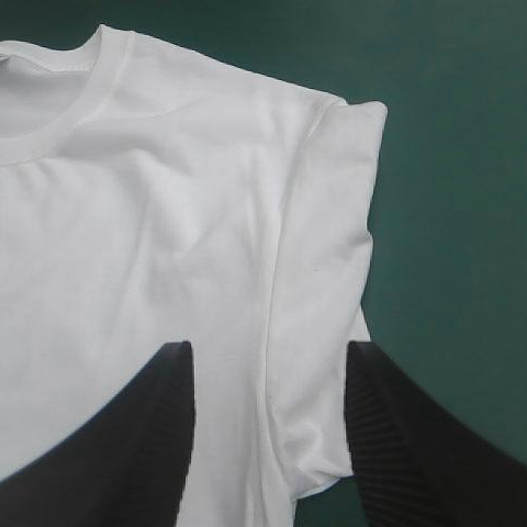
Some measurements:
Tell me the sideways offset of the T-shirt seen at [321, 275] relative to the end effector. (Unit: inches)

Right 1.3 in

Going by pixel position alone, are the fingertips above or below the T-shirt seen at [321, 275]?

Below

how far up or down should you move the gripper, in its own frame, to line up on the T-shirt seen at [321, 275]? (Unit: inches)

Down 2.1 in

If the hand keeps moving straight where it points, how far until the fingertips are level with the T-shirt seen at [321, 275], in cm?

Approx. 17.2 cm

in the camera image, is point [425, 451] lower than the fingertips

Yes

